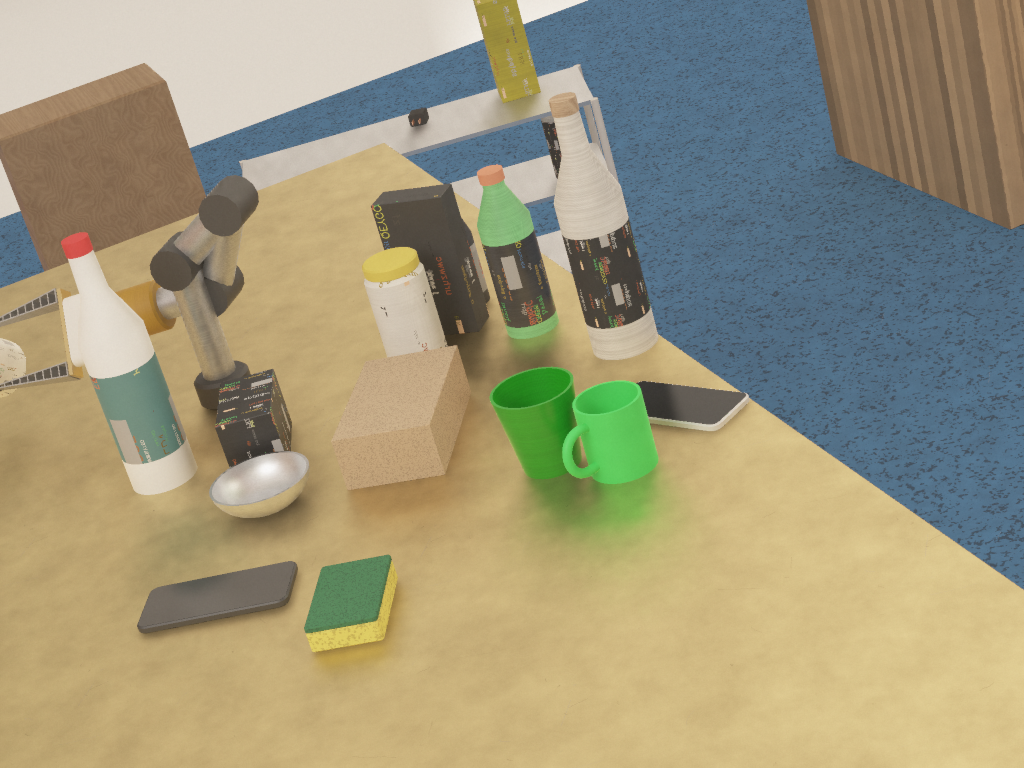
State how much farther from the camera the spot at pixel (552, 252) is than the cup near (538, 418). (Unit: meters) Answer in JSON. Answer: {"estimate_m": 1.78}
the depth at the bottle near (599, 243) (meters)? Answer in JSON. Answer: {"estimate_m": 2.19}
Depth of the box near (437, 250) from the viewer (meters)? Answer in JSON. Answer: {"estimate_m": 2.39}
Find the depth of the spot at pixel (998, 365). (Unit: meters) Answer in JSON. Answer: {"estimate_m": 3.94}
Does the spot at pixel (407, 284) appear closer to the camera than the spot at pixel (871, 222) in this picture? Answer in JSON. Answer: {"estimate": true}
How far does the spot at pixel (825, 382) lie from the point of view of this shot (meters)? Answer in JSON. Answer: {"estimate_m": 4.06}
